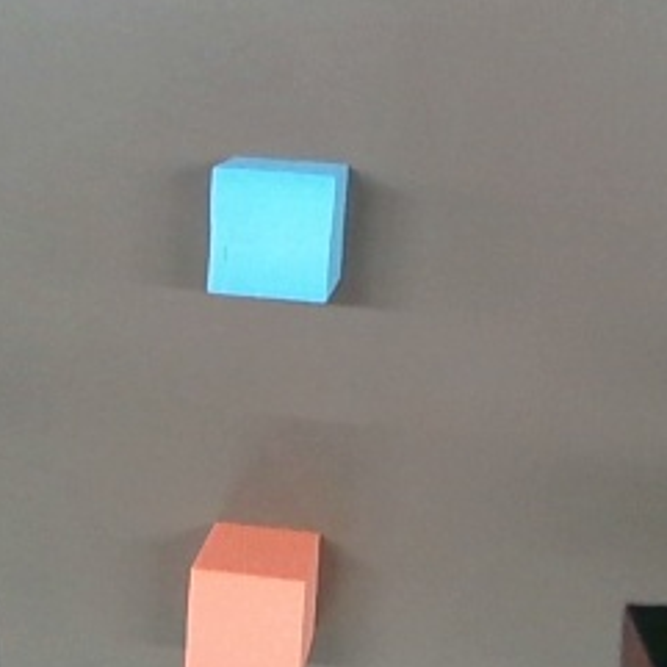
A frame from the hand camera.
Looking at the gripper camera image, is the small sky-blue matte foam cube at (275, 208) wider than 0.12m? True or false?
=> False
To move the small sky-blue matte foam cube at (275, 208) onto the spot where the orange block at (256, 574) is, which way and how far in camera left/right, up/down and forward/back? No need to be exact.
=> Left 0.01m, then down 0.19m, then forward 0.04m
